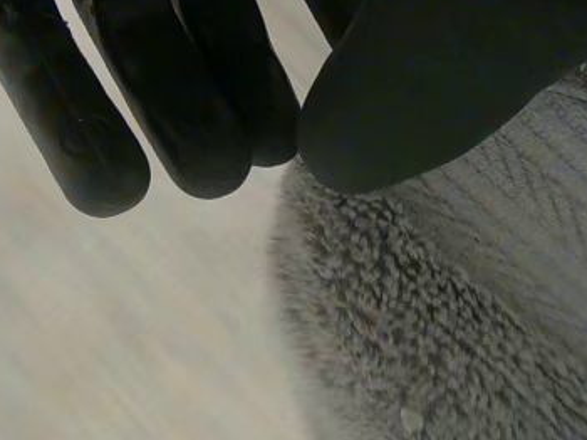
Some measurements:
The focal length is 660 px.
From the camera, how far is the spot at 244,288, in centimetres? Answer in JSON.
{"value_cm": 58.9}

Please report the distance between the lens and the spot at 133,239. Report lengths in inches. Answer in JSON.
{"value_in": 22.5}

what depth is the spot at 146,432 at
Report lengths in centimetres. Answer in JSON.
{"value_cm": 57.5}

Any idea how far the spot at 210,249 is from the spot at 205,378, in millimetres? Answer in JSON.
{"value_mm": 114}

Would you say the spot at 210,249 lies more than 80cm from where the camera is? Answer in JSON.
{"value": false}

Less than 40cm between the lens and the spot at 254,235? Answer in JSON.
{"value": false}

